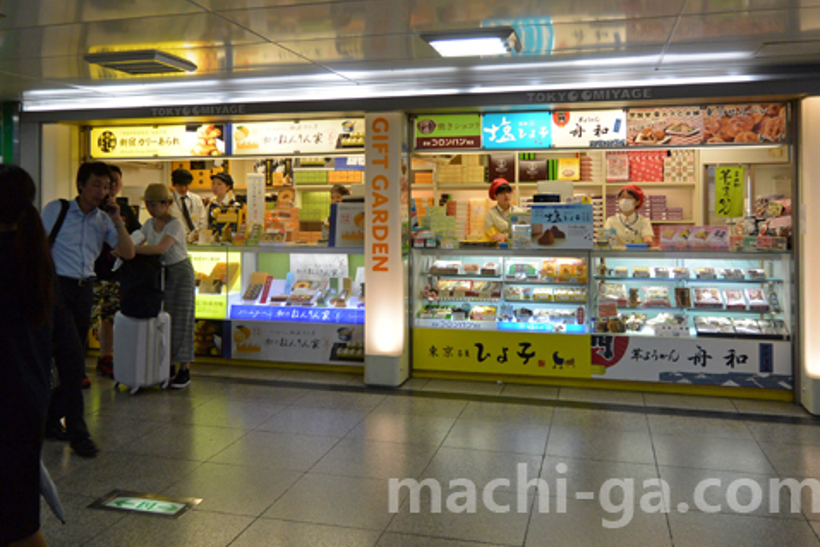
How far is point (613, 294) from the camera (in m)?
6.971
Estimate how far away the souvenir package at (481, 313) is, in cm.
722.7
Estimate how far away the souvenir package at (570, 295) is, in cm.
705.3
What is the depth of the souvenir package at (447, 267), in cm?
748.0
